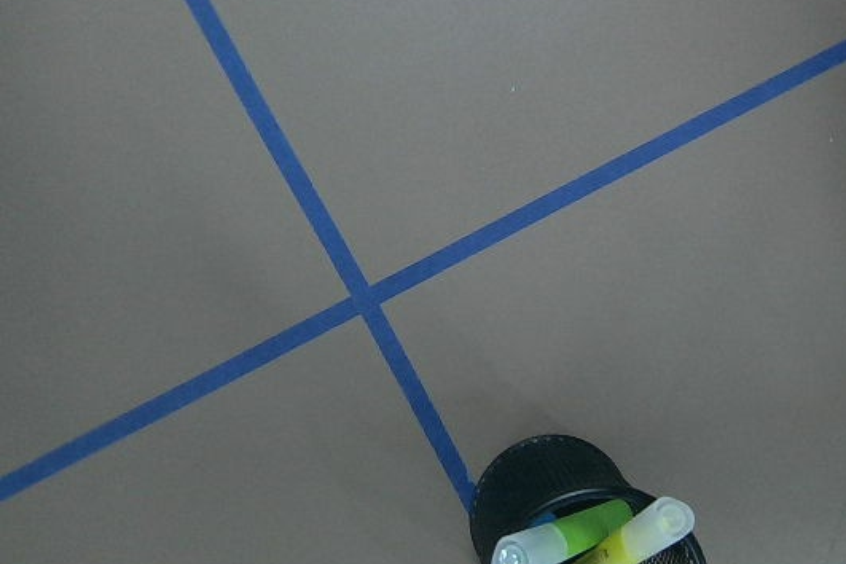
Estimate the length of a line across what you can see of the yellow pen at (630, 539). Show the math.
Actual size ≈ 1.5 cm
Edges: (621, 527), (645, 559)
Apparent size = √((645 - 621)² + (559 - 527)²) = 40 px
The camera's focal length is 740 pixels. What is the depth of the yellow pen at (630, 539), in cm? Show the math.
Depth = focal length · actual size / apparent size = 740 · 1.5 / 40 = 27.8 cm
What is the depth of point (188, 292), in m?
0.350
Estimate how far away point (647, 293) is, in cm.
37.8
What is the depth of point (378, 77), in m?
0.357
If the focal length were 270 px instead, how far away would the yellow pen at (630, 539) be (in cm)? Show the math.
Depth = focal length · actual size / apparent size = 270 · 1.5 / 40 = 10.1 cm
